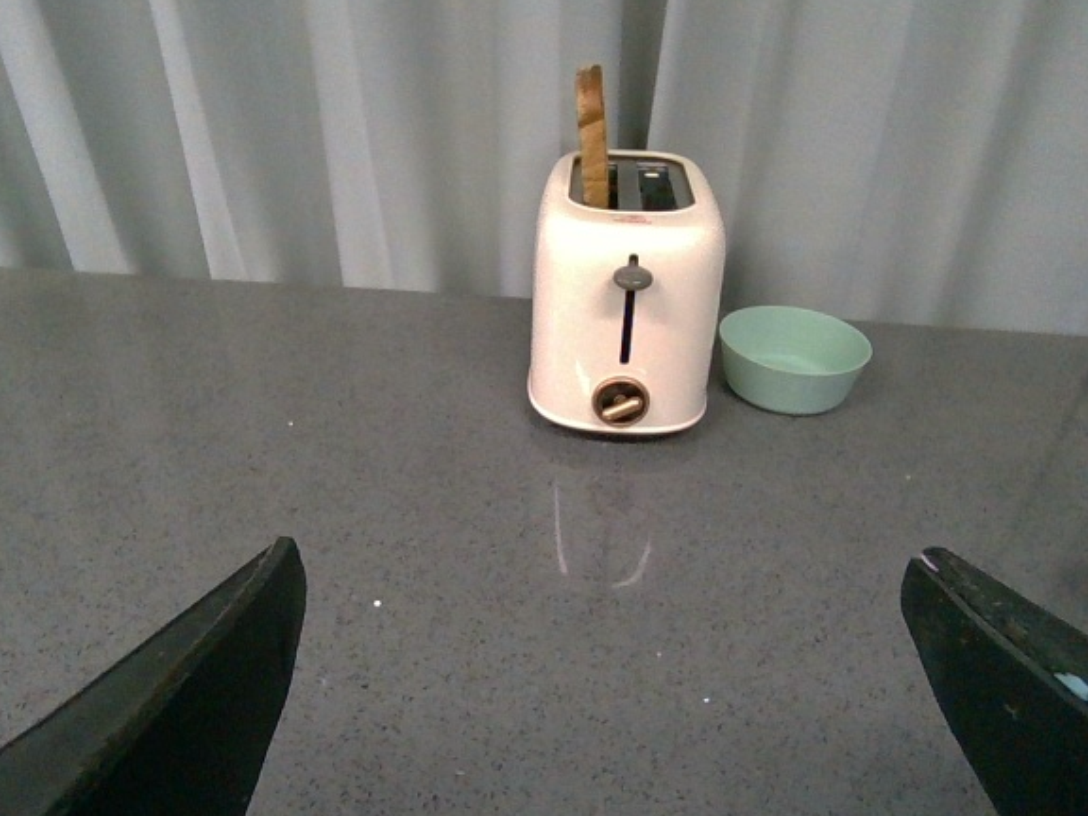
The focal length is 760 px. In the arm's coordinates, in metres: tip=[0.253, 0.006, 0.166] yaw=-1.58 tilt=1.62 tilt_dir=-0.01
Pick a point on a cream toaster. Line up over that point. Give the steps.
Cream toaster: pixel (629, 272)
Where the gripper would land: below the picture
Error right in the picture ≈ 0.056 m
Error up in the picture ≈ 0.374 m
Picture right, in the arm's axes = (cos(yaw), sin(yaw)) = (cos(-1.58), sin(-1.58)) = (-0.009, -1.000)
Picture up, in the arm's axes = (-sin(yaw), cos(yaw)) = (1.000, -0.009)
Move = error right * picture right + error up * picture up = 0.056 * (-0.009, -1.000) + 0.374 * (1.000, -0.009) = (0.373, -0.059) m
Target = tip + move = (0.253, 0.006) + (0.373, -0.059) = (0.626, -0.053) m
Distance to move = sqrt(0.373^2 + (-0.059)^2) = 0.378 m
Lined up before the move (within 0.02 m)? 0.378 >= 0.02, so no
